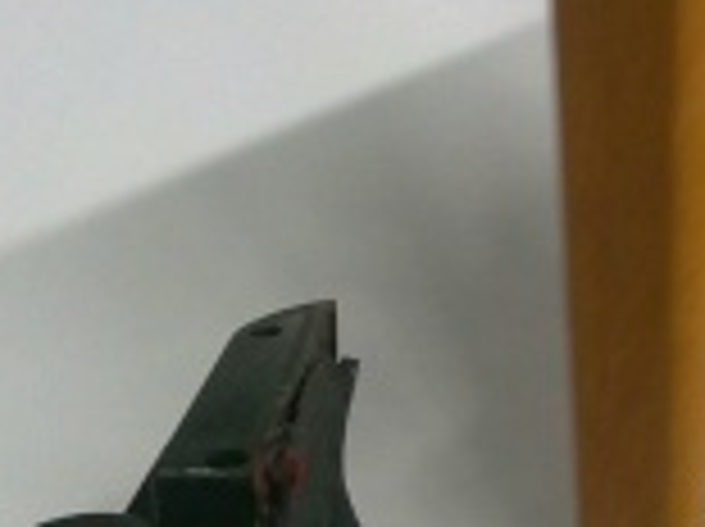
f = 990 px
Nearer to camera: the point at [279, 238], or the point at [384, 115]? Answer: point at [279, 238]
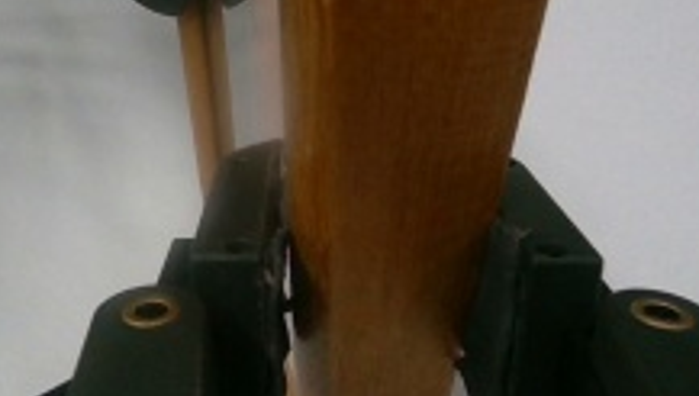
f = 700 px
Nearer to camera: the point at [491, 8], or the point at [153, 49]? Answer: point at [491, 8]
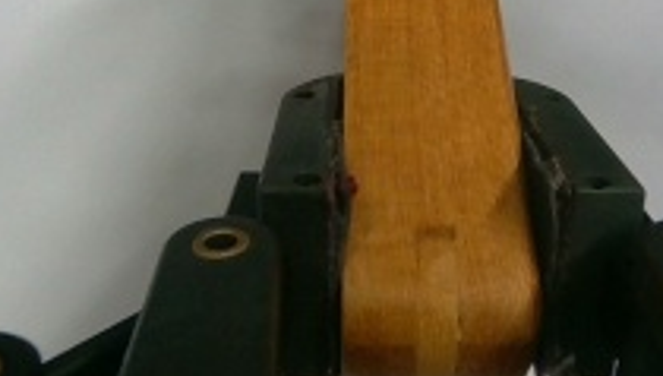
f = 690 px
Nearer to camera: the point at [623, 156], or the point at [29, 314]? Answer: point at [29, 314]
